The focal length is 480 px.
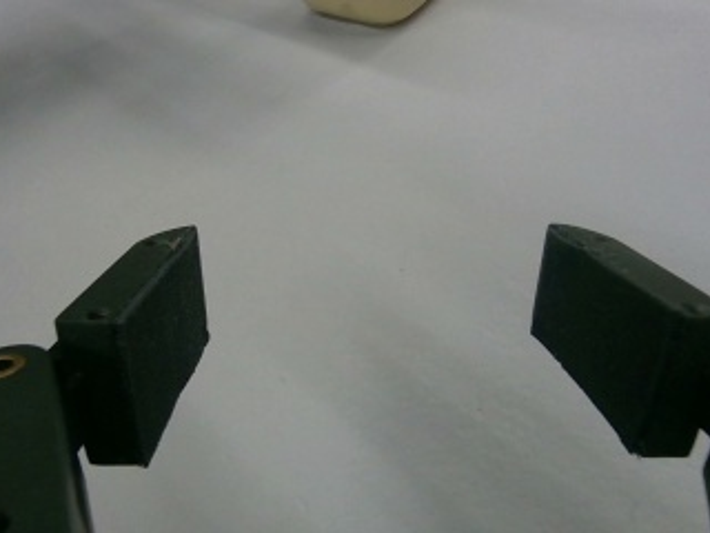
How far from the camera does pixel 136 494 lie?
0.503 ft

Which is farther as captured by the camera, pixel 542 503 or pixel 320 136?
pixel 320 136

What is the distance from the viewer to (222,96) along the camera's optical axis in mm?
271

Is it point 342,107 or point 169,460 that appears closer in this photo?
point 169,460

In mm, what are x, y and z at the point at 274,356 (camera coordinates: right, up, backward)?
(-29, -32, -173)

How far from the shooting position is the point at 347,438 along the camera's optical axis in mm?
153

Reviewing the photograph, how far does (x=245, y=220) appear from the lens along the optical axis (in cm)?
21.4

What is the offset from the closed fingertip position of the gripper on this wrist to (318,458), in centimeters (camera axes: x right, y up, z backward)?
(-1.6, -5.4, -3.8)

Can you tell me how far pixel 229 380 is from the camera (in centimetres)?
17.0

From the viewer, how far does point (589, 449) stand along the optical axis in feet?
0.459

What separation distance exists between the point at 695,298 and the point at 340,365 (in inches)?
4.43

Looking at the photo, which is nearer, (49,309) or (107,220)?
(49,309)

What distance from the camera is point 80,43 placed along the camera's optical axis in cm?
33.7

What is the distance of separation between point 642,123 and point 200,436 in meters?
0.217

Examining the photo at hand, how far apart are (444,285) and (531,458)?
64mm

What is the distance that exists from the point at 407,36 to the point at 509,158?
4.49 inches

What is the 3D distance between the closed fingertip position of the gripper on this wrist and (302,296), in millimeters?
78

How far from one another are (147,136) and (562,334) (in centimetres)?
24.2

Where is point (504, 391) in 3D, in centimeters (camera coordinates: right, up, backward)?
(4.7, -3.9, -15.3)

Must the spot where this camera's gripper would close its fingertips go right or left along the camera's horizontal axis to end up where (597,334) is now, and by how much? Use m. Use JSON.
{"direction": "right", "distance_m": 0.039}

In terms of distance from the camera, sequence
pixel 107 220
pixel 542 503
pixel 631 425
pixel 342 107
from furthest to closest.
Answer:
pixel 342 107, pixel 107 220, pixel 542 503, pixel 631 425

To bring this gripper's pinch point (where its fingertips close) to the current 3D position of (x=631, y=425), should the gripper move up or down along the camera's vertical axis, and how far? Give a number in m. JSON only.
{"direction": "down", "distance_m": 0.020}

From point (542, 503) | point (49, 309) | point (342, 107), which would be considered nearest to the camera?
point (542, 503)

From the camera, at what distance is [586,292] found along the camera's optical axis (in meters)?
0.090

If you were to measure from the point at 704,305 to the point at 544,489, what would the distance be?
8.5cm

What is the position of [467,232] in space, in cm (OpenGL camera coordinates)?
(4.4, 1.4, -19.2)

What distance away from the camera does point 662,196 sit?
0.613ft
